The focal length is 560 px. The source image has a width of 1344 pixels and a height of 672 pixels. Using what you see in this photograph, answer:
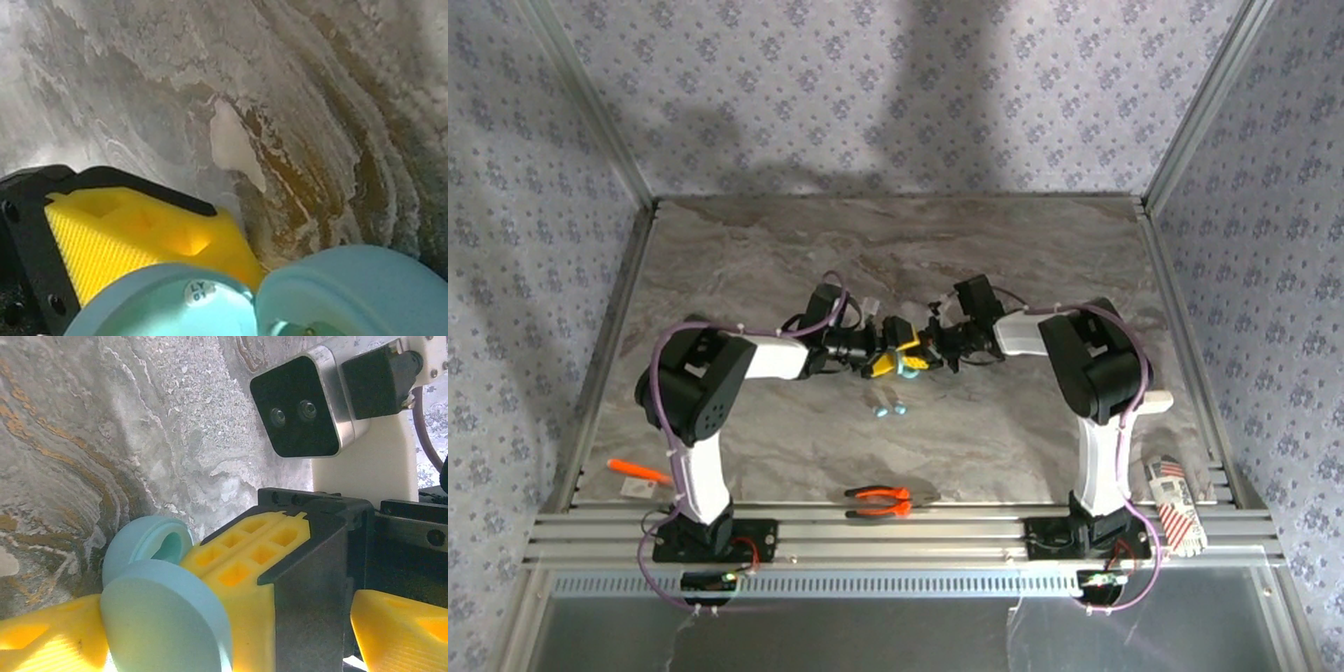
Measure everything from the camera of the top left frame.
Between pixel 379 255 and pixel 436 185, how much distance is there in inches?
0.51

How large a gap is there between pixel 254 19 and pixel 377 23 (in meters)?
0.029

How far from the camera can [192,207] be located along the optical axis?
0.422 feet

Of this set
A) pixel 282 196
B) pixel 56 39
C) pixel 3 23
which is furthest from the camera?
pixel 3 23

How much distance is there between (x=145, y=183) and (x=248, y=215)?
1.17 inches

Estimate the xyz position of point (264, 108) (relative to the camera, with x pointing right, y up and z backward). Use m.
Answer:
(0.007, 0.011, -0.105)

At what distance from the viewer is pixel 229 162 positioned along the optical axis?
0.124 metres

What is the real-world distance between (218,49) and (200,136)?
27 millimetres

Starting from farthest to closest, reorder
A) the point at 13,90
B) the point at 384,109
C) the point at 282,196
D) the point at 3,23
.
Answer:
1. the point at 13,90
2. the point at 3,23
3. the point at 282,196
4. the point at 384,109

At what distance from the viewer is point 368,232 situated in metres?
0.089

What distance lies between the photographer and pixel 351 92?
0.082 metres

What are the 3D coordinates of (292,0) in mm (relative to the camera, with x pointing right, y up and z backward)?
(10, 25, -87)

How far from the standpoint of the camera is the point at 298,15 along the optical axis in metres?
0.087

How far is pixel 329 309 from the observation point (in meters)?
0.074

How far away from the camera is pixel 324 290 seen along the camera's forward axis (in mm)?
75

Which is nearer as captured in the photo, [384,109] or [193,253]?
[384,109]

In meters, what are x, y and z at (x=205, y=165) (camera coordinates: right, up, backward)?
(-0.005, 0.001, -0.136)

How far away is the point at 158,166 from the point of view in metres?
0.167

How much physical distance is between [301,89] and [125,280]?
0.045 m

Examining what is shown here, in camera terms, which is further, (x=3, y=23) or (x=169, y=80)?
(x=3, y=23)

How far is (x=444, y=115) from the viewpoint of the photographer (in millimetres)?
69

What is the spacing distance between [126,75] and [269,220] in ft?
0.236
